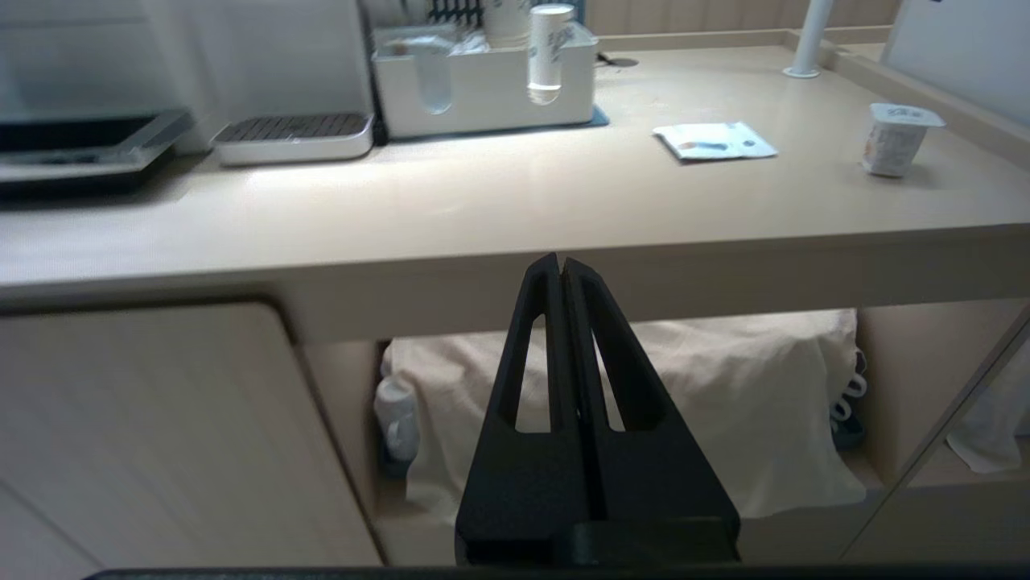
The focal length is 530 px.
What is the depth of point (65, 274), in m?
0.48
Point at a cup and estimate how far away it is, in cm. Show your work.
Pixel: (894, 138)
Edge pixels: (898, 178), (909, 105)
Span in pixels = sqrt((909 - 898)**2 + (178 - 105)**2) = 74 px
Real span ~ 7.7 cm
Distance from the camera = focal length * real span / span in pixels = 530 * 7.7 / 74 = 55.1 cm
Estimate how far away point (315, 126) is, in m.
0.68
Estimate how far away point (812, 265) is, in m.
0.52
